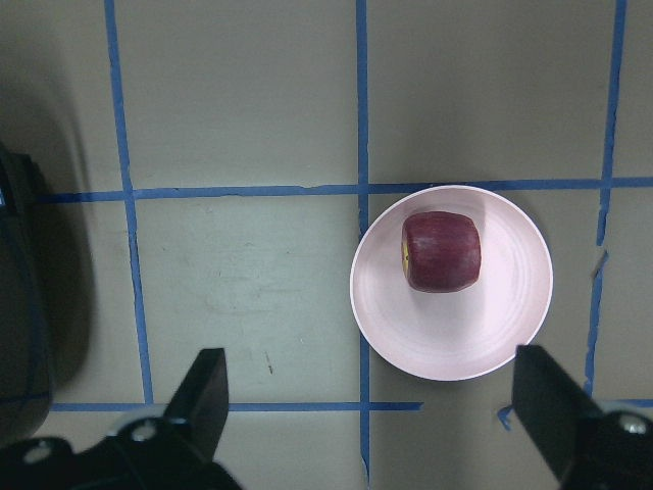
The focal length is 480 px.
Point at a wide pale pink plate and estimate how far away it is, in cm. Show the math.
Position in the image: (459, 337)
Edge pixels: (379, 354), (521, 211)
Size in the image = √((521 − 379)² + (354 − 211)²) = 202 px
Physical size ≈ 19.8 cm
Depth = focal length × physical size / size in the image = 480 × 19.8 / 202 = 47.0 cm
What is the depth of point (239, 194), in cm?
48.4
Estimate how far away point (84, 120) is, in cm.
47.4
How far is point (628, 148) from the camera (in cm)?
46.5
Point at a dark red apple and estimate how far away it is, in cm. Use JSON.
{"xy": [442, 251], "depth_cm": 40.9}
